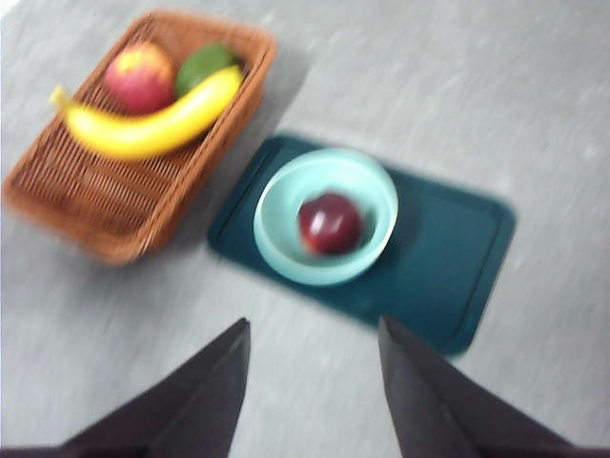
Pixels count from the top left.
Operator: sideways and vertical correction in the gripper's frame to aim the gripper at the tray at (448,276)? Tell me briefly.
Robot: Shift 0.120 m right and 0.105 m down.
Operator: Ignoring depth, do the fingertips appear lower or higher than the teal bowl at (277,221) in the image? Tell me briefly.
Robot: In the image, the fingertips appear lower than the teal bowl at (277,221).
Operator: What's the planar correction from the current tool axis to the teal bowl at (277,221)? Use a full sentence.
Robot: It's 0.032 m left and 0.064 m down in the gripper's frame.
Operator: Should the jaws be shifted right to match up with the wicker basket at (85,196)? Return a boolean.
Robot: False
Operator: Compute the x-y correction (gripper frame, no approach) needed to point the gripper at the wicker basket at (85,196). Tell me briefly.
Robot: Shift 0.250 m left and 0.068 m down.
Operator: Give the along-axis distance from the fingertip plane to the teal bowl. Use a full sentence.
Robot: The approach depth from the fingertips to the teal bowl is about 0.262 m.
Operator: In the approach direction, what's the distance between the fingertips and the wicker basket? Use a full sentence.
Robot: In the pointing direction, the distance still to close between the jaws and the wicker basket is 0.353 m.
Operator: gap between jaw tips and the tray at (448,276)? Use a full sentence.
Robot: The distance separating the tray from the fingertips is 0.283 m.
